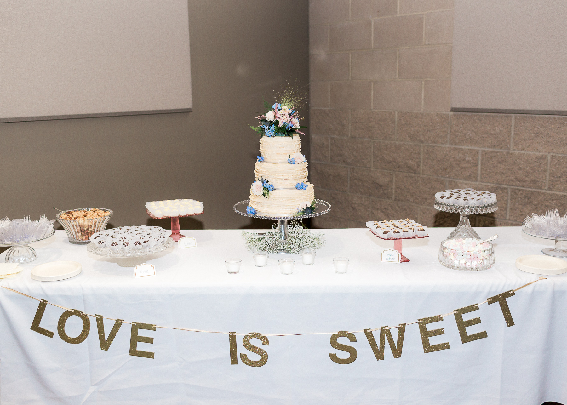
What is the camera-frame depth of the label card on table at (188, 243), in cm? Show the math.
Edge pixels: (178, 242), (196, 240)
Actual size across the line of sight: about 8.0 cm
Apparent size = sqrt((196 - 178)^2 + (242 - 240)^2) = 18 px
Focal length: about 490 px
Depth = focal length * actual size / apparent size = 490 * 8.0 / 18 = 217.8 cm
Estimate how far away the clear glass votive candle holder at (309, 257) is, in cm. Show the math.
Edge pixels: (300, 252), (316, 252)
Actual size across the line of sight: about 6.3 cm
Apparent size = 316 - 300 = 16 px
Depth = focal length * actual size / apparent size = 490 * 6.3 / 16 = 192.9 cm
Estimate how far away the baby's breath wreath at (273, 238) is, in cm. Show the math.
Edge pixels: (245, 245), (322, 232)
Actual size across the line of sight: about 34.8 cm
Apparent size = sqrt((322 - 245)^2 + (245 - 232)^2) = 78 px
Depth = focal length * actual size / apparent size = 490 * 34.8 / 78 = 218.6 cm
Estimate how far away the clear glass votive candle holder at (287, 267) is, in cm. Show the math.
Edge pixels: (279, 264), (294, 264)
Actual size across the line of sight: about 5.9 cm
Apparent size = 294 - 279 = 15 px
Depth = focal length * actual size / apparent size = 490 * 5.9 / 15 = 192.7 cm
